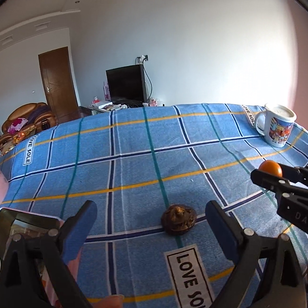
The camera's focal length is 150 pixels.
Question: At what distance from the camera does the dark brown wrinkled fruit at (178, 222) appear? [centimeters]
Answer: 14.2 cm

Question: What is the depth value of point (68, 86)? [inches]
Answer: 131.5 in

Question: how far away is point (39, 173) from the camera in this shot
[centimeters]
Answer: 24.5 cm

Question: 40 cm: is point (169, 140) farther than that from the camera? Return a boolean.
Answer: false

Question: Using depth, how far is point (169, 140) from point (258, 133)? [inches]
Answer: 10.6 in

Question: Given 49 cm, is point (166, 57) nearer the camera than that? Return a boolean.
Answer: false

